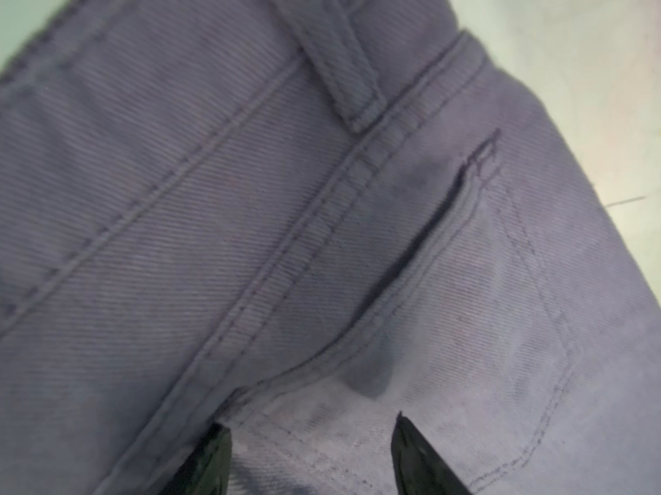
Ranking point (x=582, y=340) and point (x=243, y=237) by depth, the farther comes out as point (x=582, y=340).
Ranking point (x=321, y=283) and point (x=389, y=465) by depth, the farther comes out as point (x=389, y=465).
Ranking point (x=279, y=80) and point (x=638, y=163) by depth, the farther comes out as point (x=638, y=163).
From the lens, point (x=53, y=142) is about six centimetres away.
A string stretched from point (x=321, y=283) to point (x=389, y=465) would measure nine centimetres.
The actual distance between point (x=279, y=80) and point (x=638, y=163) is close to eighteen centimetres.
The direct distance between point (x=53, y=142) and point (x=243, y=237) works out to five centimetres.
